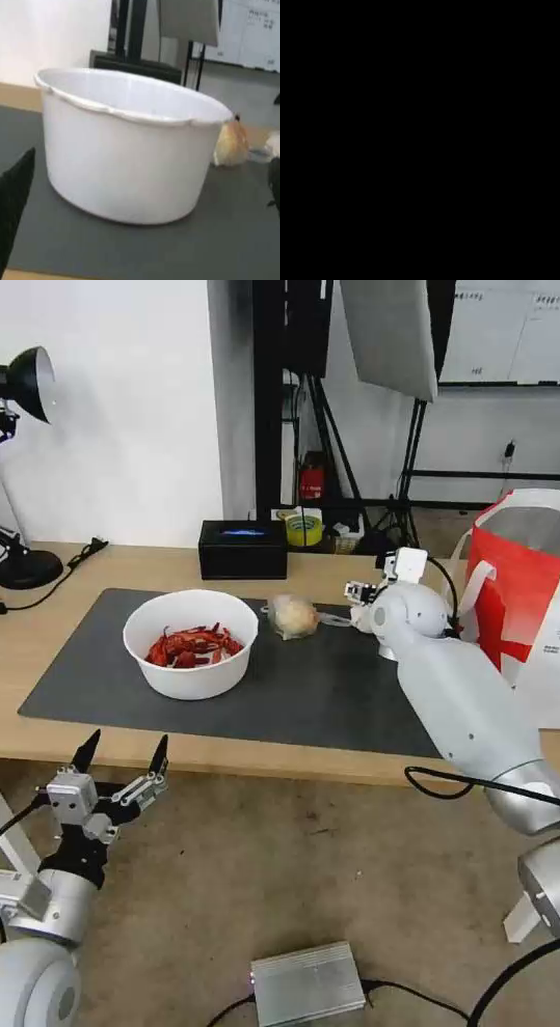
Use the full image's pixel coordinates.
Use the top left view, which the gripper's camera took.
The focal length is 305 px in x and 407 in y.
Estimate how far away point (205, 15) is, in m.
1.74
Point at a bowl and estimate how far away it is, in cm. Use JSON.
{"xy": [127, 142], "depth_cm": 26.2}
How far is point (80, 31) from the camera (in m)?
0.76
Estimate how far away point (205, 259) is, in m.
0.28
